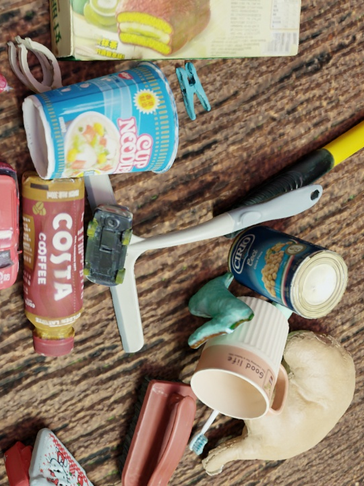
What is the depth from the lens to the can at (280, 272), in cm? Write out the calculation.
Edges: (230, 247), (343, 294)
Real span parallel to the image plane ≈ 13.2 cm
Apparent span = sqrt((343 - 230)^2 + (294 - 247)^2) = 122 px
Focal length ≈ 620 px
Distance = focal length * real span / apparent span = 620 * 13.2 / 122 = 67.1 cm
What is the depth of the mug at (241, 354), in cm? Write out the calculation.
Edges: (261, 299), (223, 414)
Real span parallel to the image plane ≈ 13.2 cm
Apparent span = sqrt((261 - 223)^2 + (414 - 299)^2) = 121 px
Distance = focal length * real span / apparent span = 620 * 13.2 / 121 = 67.6 cm
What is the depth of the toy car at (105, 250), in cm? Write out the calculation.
Edges: (114, 204), (99, 284)
Real span parallel to the image plane ≈ 7.9 cm
Apparent span = sqrt((114 - 99)^2 + (284 - 204)^2) = 81 px
Distance = focal length * real span / apparent span = 620 * 7.9 / 81 = 60.5 cm
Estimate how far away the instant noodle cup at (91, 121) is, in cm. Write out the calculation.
Edges: (23, 120), (178, 121)
Real span parallel to the image plane ≈ 13.3 cm
Apparent span = sqrt((178 - 23)^2 + (121 - 120)^2) = 155 px
Distance = focal length * real span / apparent span = 620 * 13.3 / 155 = 53.2 cm
